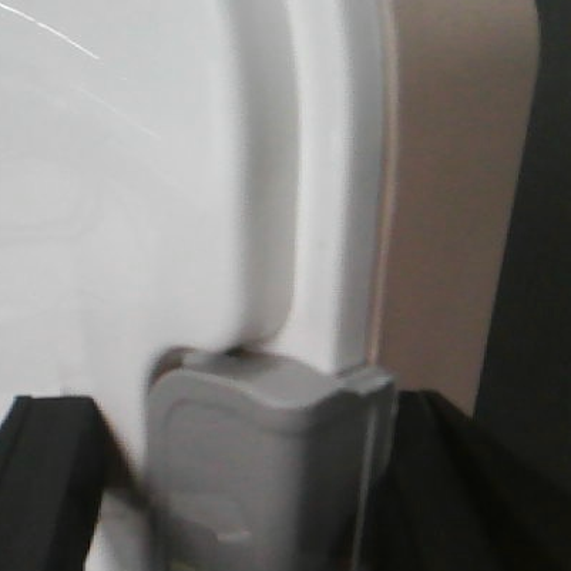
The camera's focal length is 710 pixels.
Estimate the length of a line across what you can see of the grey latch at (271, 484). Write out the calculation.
Real size ≈ 3.0 cm
Opposite edges: (151, 484), (370, 484)
Apparent size = 370 - 151 = 219 px
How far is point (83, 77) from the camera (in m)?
0.092
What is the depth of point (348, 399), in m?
0.084
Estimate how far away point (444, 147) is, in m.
0.088
